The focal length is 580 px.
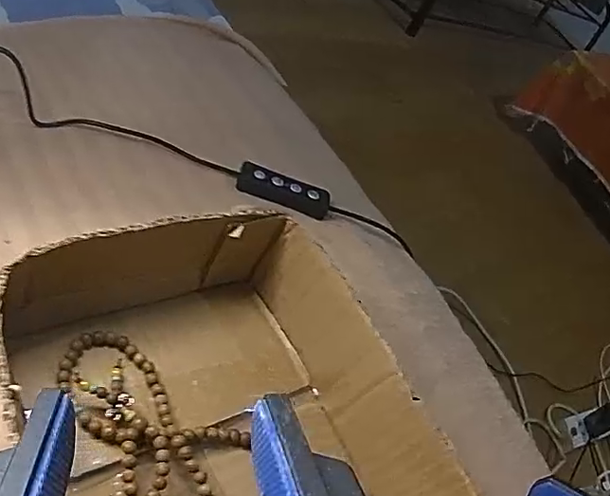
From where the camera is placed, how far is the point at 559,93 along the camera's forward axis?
1475mm

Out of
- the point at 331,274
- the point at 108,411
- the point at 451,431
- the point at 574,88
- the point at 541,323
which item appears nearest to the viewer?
the point at 108,411

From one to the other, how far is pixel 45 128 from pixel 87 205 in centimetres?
7.7

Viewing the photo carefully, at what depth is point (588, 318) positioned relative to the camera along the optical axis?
1176 millimetres

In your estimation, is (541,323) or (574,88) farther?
(574,88)

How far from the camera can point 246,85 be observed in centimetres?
51.8

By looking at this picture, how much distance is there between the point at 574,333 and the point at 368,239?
860 millimetres

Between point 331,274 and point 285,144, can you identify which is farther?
point 285,144

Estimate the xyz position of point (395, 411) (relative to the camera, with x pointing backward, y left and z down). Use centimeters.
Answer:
(-29.1, -4.9, 8.2)

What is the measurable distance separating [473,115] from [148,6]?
116.7 cm

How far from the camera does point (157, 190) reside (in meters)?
0.385

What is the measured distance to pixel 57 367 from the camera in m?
0.262

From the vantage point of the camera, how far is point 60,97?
0.401 m

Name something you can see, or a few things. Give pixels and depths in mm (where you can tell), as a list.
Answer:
- long brown wooden bead necklace (157, 495)
- open cardboard box (357, 323): 302 mm

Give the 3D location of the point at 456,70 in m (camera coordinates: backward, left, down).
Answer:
(-1.705, -0.484, -0.532)

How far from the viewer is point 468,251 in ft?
3.654

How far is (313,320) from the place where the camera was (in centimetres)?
32.3

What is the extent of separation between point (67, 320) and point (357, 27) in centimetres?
150.6
